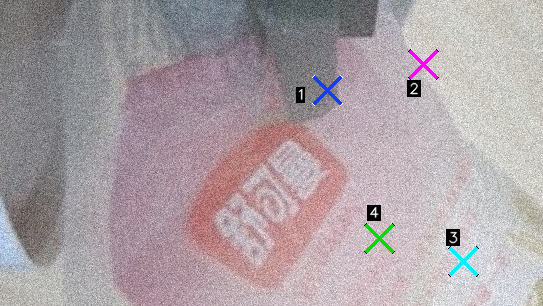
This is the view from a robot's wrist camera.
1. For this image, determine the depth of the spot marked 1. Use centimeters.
About 10.4 centimetres
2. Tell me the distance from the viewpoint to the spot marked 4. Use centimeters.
About 12.0 centimetres
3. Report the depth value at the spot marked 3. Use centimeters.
About 13.8 centimetres
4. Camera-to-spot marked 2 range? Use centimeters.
About 31.6 centimetres
